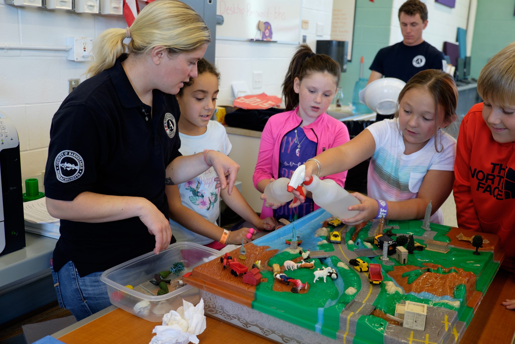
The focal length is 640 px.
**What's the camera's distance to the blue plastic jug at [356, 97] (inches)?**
187.5 in

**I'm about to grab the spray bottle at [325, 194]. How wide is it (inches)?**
3.3 in

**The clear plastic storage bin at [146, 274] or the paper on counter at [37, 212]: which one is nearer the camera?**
the clear plastic storage bin

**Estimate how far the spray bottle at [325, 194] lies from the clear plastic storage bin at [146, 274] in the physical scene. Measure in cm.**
53.6 cm

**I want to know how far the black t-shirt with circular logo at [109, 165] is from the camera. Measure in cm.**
172.6 cm

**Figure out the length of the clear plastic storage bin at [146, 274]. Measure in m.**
0.305 m

